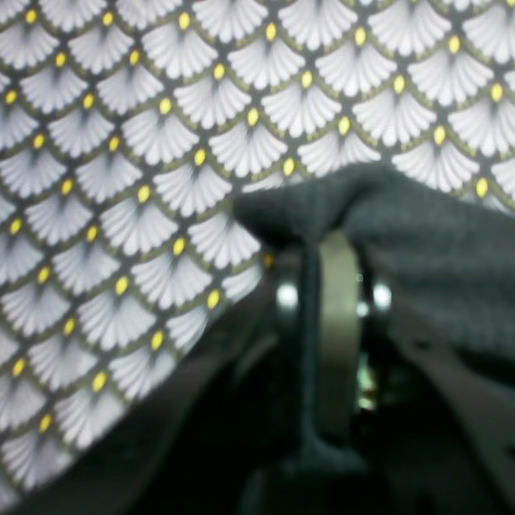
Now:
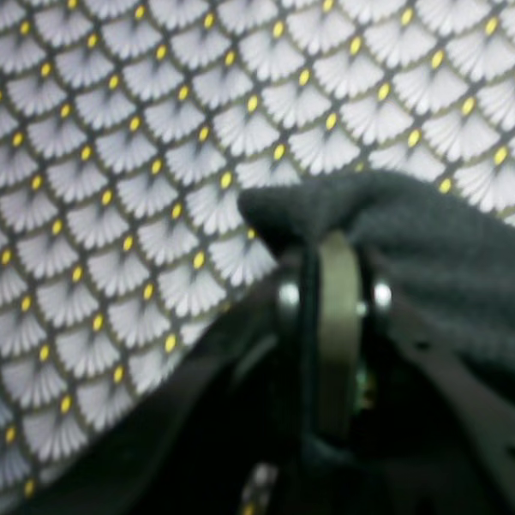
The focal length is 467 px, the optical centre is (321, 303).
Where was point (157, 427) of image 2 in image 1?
on the gripper
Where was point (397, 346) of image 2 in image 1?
on the gripper
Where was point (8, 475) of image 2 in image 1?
out of view
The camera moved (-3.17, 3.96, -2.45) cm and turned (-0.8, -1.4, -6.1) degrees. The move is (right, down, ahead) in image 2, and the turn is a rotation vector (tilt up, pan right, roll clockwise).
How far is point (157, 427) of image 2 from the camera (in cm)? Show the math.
Same point in image 1: it moves with the camera, so can't triangulate
Estimated depth ≈ 6.6 cm
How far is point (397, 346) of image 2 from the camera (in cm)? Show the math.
Same point in image 1: it moves with the camera, so can't triangulate
Estimated depth ≈ 8.9 cm
